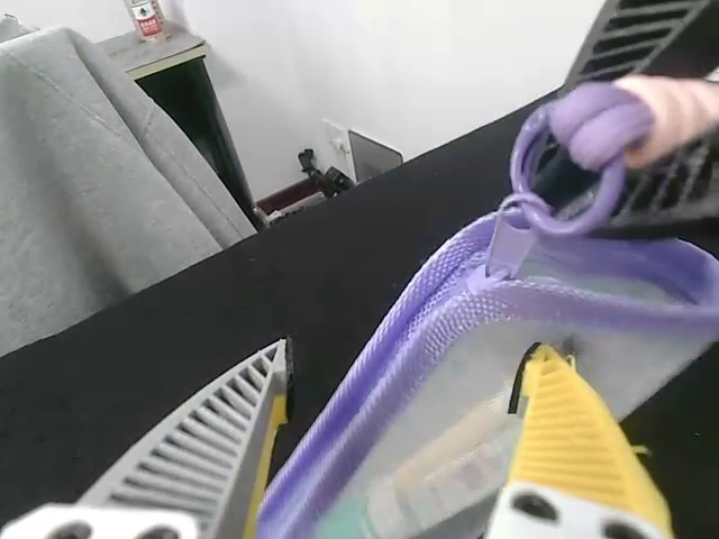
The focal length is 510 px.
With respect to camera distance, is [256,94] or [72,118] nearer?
[72,118]

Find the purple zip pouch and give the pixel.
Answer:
[449, 372]

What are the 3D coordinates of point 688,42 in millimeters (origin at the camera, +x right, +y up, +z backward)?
(87, 56, -129)

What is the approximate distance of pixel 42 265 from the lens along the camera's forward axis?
1.763 feet

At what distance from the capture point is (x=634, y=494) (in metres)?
0.082

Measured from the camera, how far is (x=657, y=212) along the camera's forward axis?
0.381 ft

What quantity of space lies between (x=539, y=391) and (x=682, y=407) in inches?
11.28

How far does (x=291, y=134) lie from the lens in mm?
1660

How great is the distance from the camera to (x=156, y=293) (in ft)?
1.531

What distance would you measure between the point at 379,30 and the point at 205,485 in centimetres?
116.1

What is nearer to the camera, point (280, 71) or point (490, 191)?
point (490, 191)

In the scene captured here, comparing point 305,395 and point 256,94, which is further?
point 256,94

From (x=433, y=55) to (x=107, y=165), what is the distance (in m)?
0.685

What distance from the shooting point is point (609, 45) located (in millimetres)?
143

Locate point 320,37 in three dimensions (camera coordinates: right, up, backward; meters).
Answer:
(-0.066, 0.582, -1.323)

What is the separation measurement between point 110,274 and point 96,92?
0.204 m

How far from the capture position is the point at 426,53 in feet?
3.335

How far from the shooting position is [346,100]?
137.8 cm
